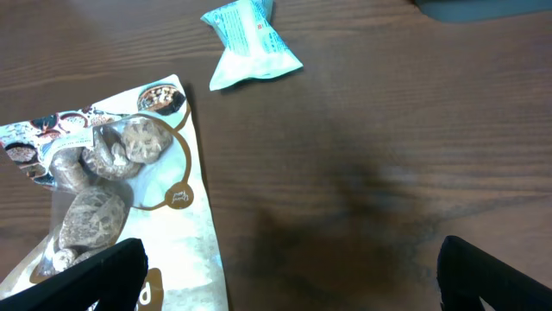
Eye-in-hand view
Operator: Which of the spot at pixel (329, 296) and the spot at pixel (104, 174) is at the front, depth-wise?
Robot: the spot at pixel (329, 296)
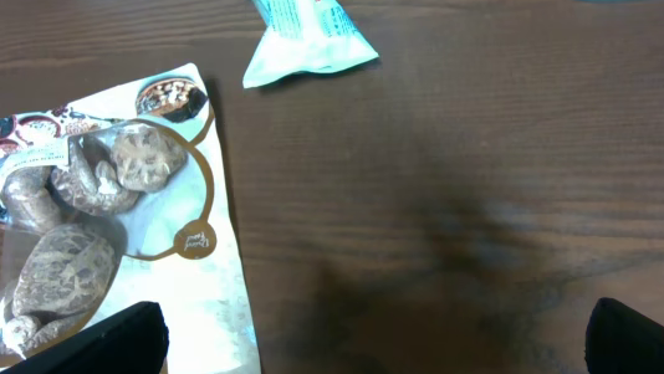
Operator: Which of the spot at pixel (163, 214) and the spot at pixel (27, 70) is at the front, depth-wise?
Robot: the spot at pixel (163, 214)
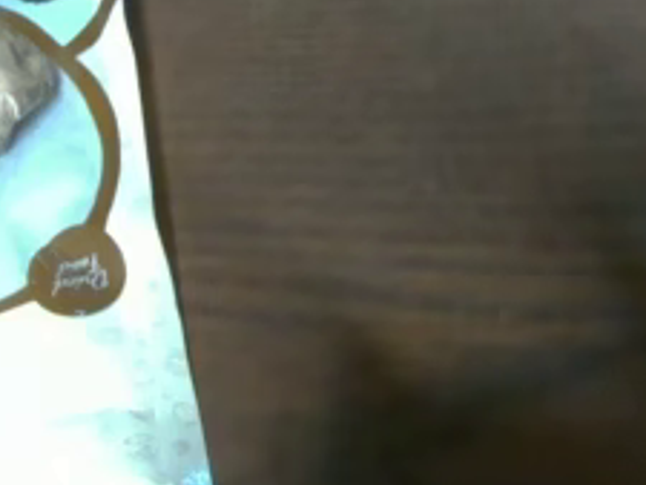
Operator: Which of the spot at pixel (107, 90) and the spot at pixel (176, 449) is at the front, depth-wise?
Robot: the spot at pixel (176, 449)
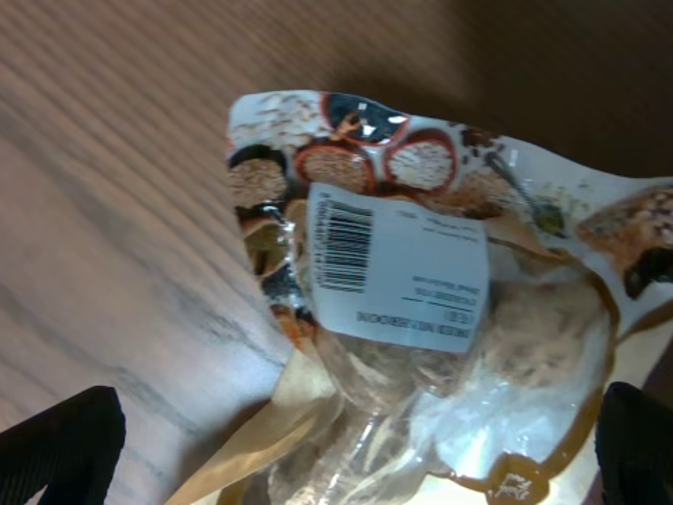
Operator: Which of the spot at pixel (184, 82) and the spot at pixel (303, 425) is at the front, depth-wise?
Robot: the spot at pixel (303, 425)
